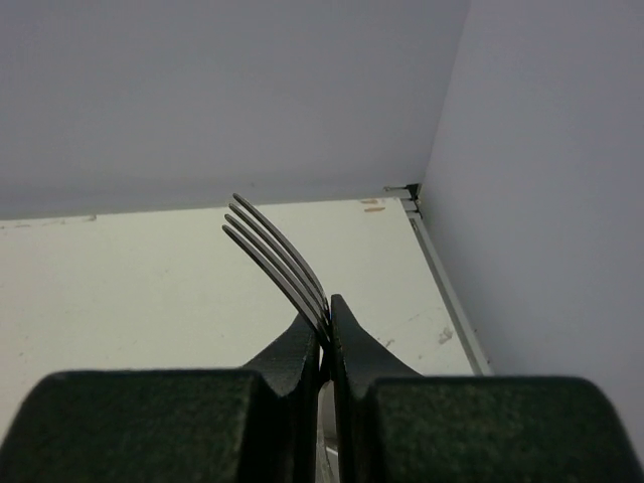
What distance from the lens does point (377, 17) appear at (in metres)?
0.462

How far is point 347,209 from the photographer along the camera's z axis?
0.581m

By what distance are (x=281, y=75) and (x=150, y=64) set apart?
0.154 metres

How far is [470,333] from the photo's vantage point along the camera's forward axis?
46.1 cm

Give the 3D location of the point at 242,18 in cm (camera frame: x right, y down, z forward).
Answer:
(-9.9, -25.8, 44.1)

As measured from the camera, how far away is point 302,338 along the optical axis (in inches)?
3.91

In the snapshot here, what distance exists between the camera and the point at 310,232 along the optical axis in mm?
544

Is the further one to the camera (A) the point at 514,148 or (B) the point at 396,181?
(B) the point at 396,181

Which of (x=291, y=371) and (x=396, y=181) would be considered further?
(x=396, y=181)

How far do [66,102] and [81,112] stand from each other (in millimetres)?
17

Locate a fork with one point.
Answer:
(277, 263)

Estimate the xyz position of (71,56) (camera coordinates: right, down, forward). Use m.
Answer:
(-0.292, -0.216, 0.442)

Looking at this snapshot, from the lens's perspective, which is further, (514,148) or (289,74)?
(289,74)

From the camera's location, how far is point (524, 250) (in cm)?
39.7

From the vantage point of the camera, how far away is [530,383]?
3.3 centimetres

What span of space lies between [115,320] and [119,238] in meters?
0.133

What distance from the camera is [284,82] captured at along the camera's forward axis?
0.499 m

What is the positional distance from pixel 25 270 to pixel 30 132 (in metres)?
0.174
